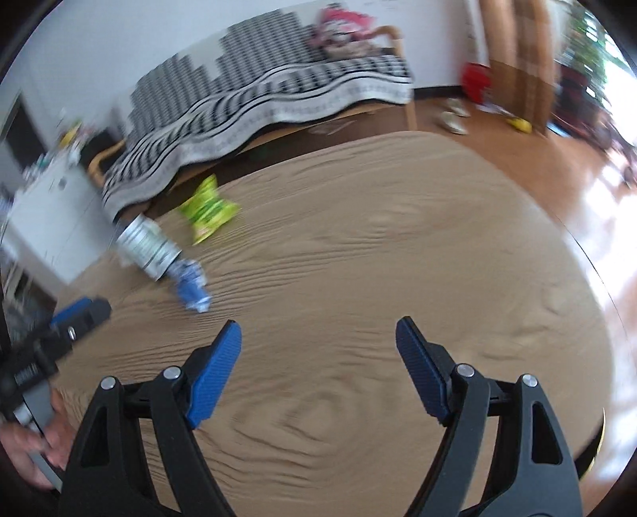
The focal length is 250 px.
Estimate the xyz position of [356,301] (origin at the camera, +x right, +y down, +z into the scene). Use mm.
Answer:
(33, 36, 217)

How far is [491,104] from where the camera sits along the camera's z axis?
4.251 feet

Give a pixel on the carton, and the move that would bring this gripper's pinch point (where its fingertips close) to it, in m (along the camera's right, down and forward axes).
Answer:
(145, 247), offset (-0.257, -0.057, 0.164)

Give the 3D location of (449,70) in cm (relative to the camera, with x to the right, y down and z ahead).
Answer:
(107.9, -157.7, 134.3)

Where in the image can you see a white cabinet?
(47,215)

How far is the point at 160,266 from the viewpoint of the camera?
0.971 feet

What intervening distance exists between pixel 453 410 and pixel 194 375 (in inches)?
3.42

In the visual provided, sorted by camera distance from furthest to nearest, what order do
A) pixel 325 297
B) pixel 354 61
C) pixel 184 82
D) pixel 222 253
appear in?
pixel 184 82 > pixel 354 61 > pixel 222 253 > pixel 325 297

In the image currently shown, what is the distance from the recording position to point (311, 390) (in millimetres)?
179

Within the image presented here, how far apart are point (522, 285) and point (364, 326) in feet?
0.529

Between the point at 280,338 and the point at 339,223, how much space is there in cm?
14.4

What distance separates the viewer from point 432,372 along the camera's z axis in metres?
0.073

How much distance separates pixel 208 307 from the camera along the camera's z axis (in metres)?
0.257

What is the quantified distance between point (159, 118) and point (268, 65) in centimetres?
74.6

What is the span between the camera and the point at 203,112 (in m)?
0.875

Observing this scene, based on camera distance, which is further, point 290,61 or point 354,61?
point 290,61

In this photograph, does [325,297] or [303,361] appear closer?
[303,361]

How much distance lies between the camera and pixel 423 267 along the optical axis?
0.716 ft

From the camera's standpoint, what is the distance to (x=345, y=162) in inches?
14.02
